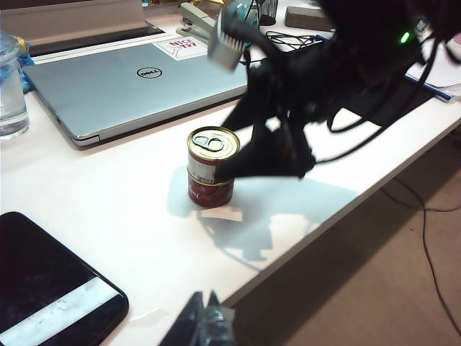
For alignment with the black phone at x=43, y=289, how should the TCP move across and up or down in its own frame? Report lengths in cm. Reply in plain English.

Move the gripper 15.0 cm left and 13.4 cm down.

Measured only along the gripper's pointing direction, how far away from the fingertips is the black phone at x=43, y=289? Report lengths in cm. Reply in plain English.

Approx. 12.4 cm.

